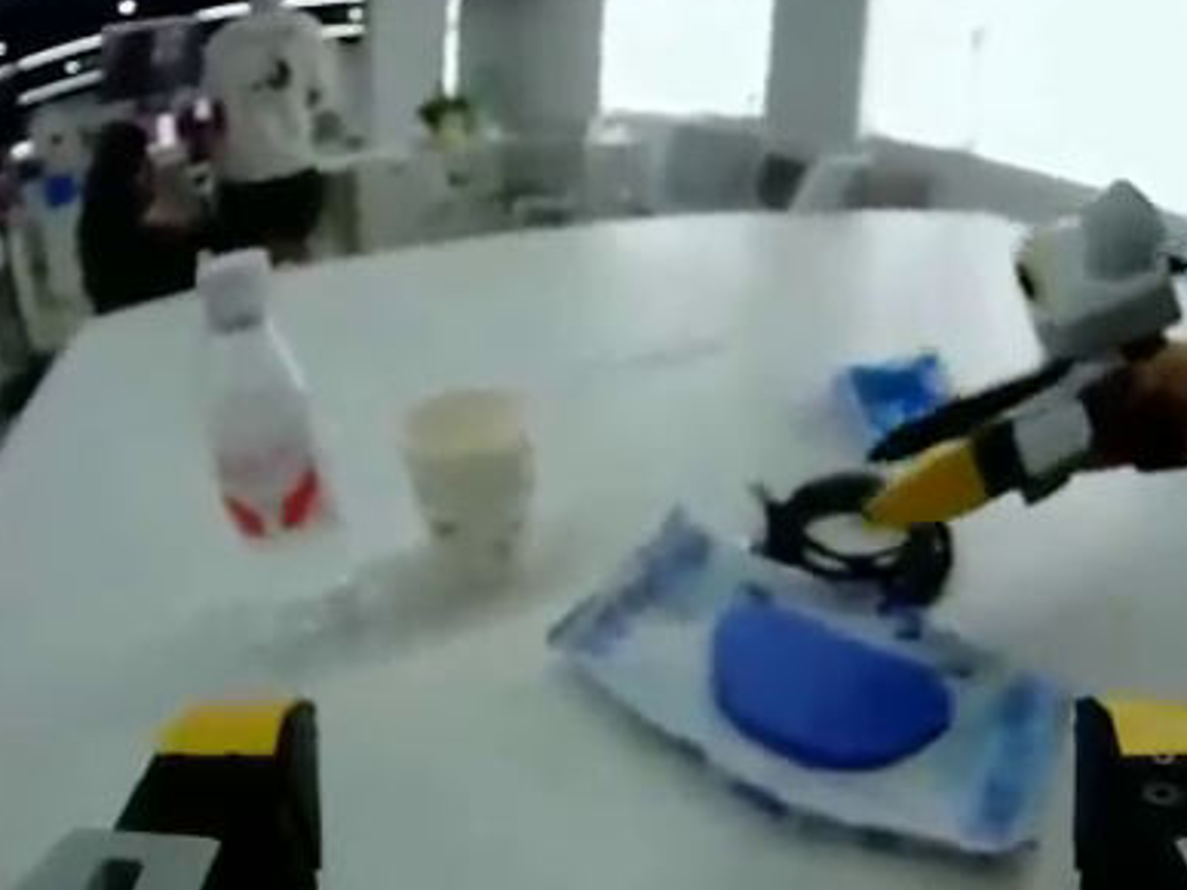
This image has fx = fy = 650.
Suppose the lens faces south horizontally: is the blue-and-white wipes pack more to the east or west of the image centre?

west

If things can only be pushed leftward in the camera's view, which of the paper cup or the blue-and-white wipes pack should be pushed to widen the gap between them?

the paper cup

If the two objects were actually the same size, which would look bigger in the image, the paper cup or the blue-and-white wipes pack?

the blue-and-white wipes pack

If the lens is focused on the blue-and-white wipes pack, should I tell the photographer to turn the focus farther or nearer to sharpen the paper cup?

farther

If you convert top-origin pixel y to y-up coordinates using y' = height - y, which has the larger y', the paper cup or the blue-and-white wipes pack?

the paper cup

